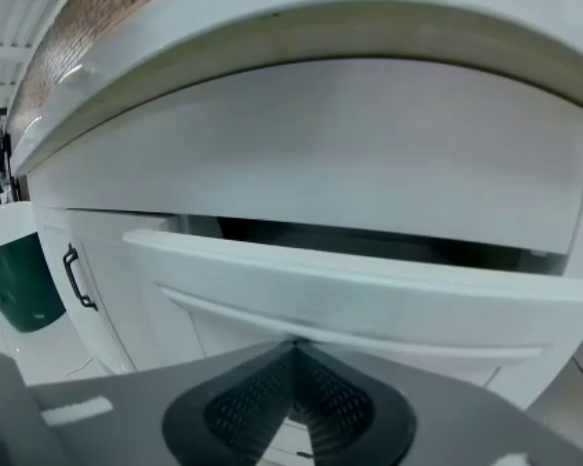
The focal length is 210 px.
From point (404, 61), how far is point (167, 177)?
A) 9.1 cm
B) 15.5 cm
C) 26.5 cm
Answer: B
Which one is deeper in the image, point (167, 177) or point (320, 348)?
A) point (167, 177)
B) point (320, 348)
Answer: A
Guess how far point (404, 61) is from the lens.
A) 30.0 cm
B) 61.9 cm
C) 7.1 cm
D) 14.5 cm
Answer: C
How far does point (389, 312) lie from the point of view of this shot?
A) 8.6 cm
B) 18.6 cm
C) 40.2 cm
D) 3.9 cm
Answer: A
depth from camera for point (232, 324)
A) 11.9 cm
B) 23.4 cm
C) 46.2 cm
Answer: A
Let me know the depth of point (421, 117).
A) 14.6 cm
B) 7.8 cm
C) 4.2 cm
Answer: B
